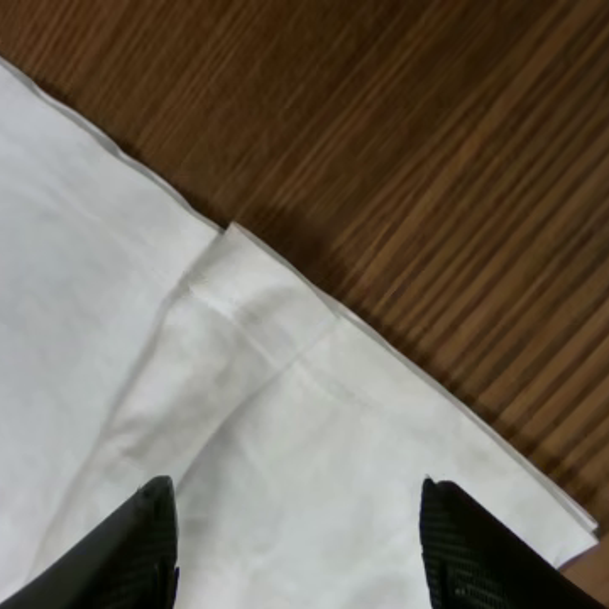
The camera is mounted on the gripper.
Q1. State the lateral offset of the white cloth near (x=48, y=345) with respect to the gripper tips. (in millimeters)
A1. left 100 mm

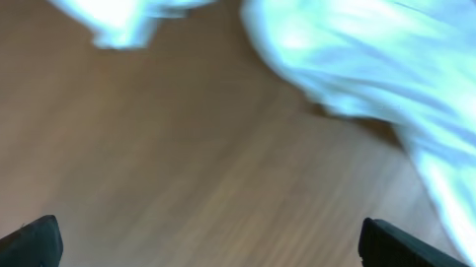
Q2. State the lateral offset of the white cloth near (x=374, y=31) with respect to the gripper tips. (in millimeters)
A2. right 130 mm

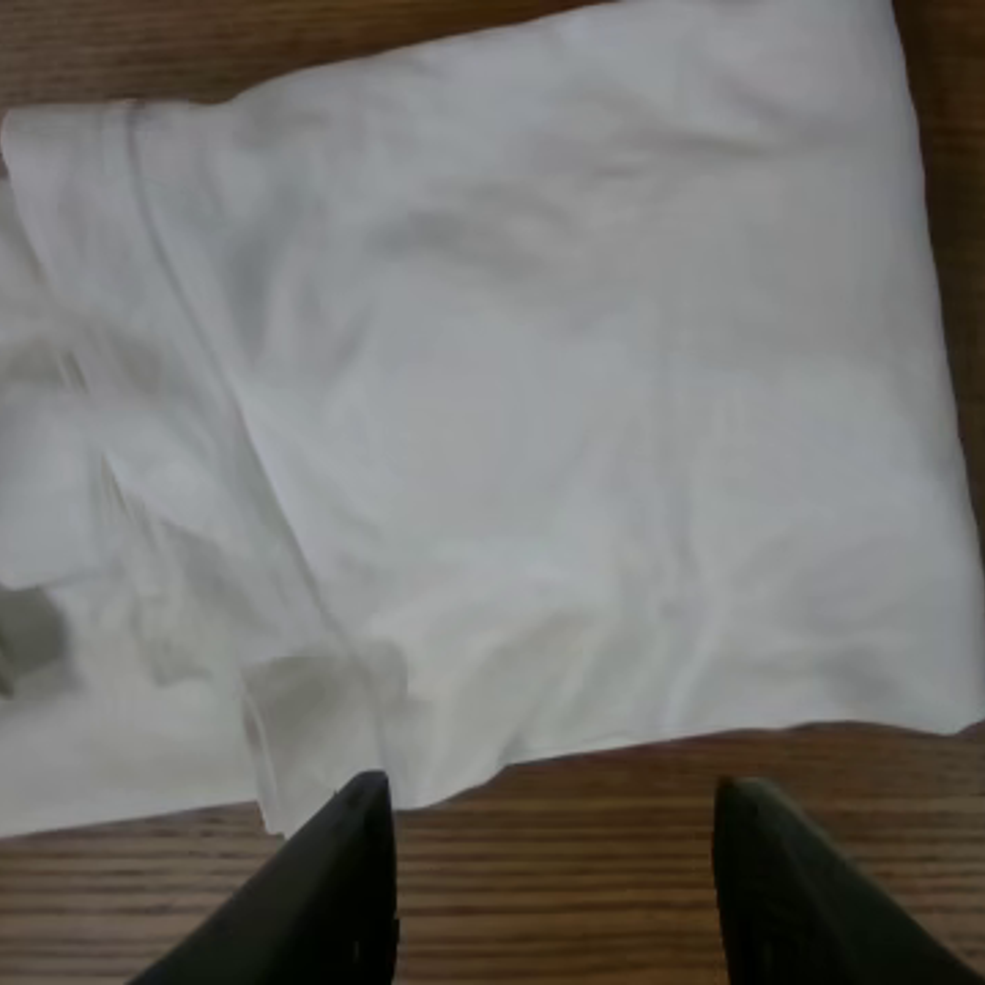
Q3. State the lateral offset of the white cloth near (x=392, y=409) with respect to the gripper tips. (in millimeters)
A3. left 43 mm

